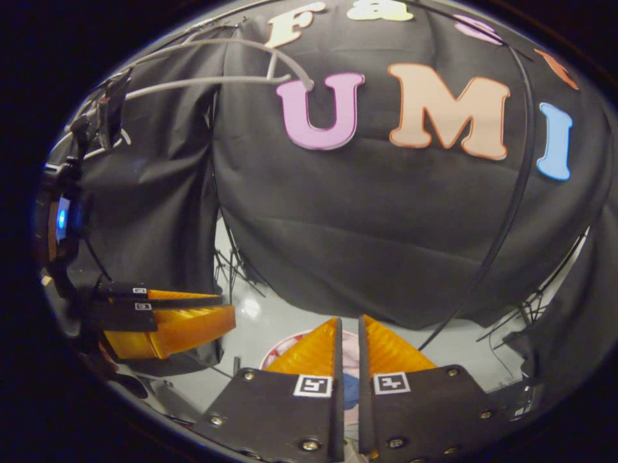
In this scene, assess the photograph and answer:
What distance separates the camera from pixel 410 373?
0.06 metres

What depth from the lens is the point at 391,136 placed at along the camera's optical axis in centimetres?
46.0

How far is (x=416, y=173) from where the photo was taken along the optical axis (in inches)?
19.13

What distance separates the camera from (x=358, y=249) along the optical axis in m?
0.69

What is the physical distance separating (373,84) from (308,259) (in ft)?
2.32

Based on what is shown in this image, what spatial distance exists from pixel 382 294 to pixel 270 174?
26.93 inches

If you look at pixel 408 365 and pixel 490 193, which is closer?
pixel 408 365

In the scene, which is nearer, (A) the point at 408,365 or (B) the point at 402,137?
(A) the point at 408,365

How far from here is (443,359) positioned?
2.563 feet

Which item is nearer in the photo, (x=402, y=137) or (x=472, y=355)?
(x=402, y=137)

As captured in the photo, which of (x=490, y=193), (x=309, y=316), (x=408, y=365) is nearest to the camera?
(x=408, y=365)

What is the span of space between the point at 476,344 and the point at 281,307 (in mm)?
1295

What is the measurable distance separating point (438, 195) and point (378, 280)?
1.398ft

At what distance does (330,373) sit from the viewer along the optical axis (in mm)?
68

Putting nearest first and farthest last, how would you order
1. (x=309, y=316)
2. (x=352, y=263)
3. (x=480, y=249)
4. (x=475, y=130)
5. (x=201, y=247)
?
(x=475, y=130) < (x=480, y=249) < (x=352, y=263) < (x=201, y=247) < (x=309, y=316)

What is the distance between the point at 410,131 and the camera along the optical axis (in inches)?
16.96

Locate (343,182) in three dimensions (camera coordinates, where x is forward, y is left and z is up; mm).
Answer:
(591, -99, 168)

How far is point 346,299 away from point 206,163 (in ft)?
3.00

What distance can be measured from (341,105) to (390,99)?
0.450 feet

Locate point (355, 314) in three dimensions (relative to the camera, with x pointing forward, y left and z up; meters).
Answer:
(0.942, -0.220, -0.477)

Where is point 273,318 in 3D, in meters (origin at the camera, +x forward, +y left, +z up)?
(1.065, 0.218, -0.556)

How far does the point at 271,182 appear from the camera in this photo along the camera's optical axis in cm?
69.9

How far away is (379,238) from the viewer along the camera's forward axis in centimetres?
63.3
